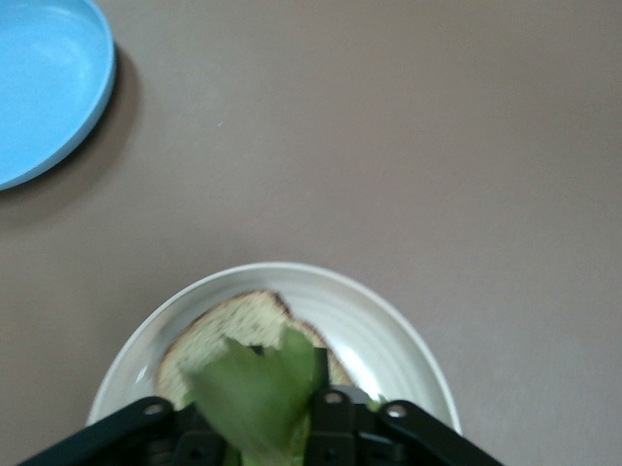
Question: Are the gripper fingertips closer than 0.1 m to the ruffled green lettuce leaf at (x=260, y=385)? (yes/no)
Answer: yes

